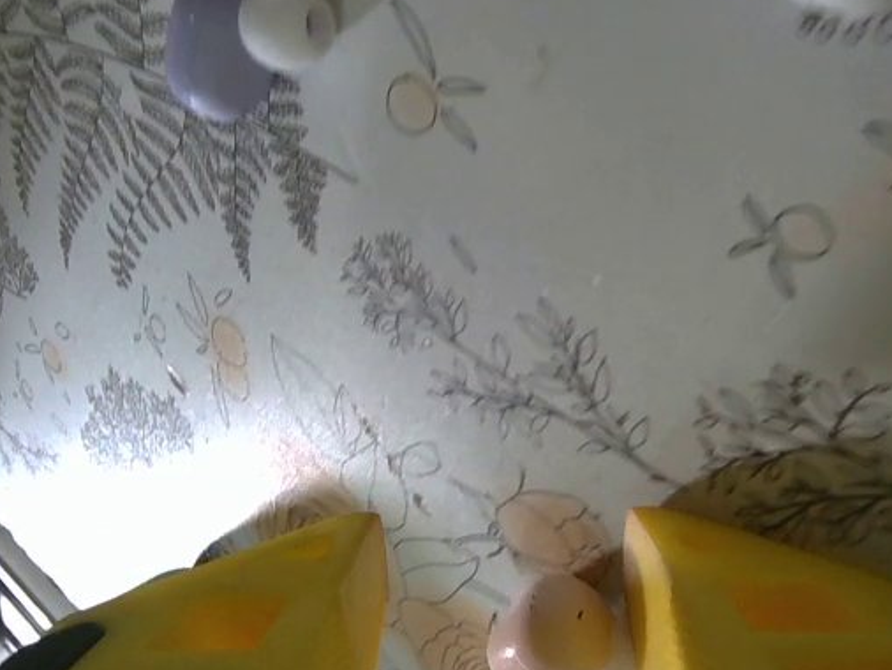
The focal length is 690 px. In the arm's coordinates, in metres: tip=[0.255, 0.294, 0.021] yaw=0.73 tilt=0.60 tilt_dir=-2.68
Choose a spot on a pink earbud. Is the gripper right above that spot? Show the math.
Pink earbud: pixel (549, 637)
Going straight down, the gripper lands at: (541, 507)
Gap right in the image ≈ 0.009 m
Gap up in the image ≈ -0.008 m
Image right, in the arm's axes = (cos(yaw), sin(yaw)) = (cos(0.73), sin(0.73)) = (0.745, 0.667)
Image up, in the arm's axes = (-sin(yaw), cos(yaw)) = (-0.667, 0.745)
Move = gap right · image right + gap up · image up = 0.009 · (0.745, 0.667) + (-0.008) · (-0.667, 0.745) = (0.012, 0.000) m
New position = tip + move = (0.255, 0.294) + (0.012, 0.000) = (0.267, 0.294) m
Length of the move = √(0.012² + 0.000²) = 0.012 m
Lined up (within 0.02 m)? 0.012 < 0.02, so yes
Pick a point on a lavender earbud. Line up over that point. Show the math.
Lavender earbud: pixel (210, 50)
Going straight down, the gripper lands at: (541, 507)
Gap right in the image ≈ -0.043 m
Gap up in the image ≈ 0.065 m
Image right, in the arm's axes = (cos(yaw), sin(yaw)) = (cos(0.73), sin(0.73)) = (0.745, 0.667)
Image up, in the arm's axes = (-sin(yaw), cos(yaw)) = (-0.667, 0.745)
Move = gap right · image right + gap up · image up = -0.043 · (0.745, 0.667) + 0.065 · (-0.667, 0.745) = (-0.075, 0.020) m
New position = tip + move = (0.255, 0.294) + (-0.075, 0.020) = (0.180, 0.314) m
Length of the move = √((-0.075)² + 0.020²) = 0.078 m
Lined up before the move (within 0.02 m)? 0.078 ≥ 0.02, so no
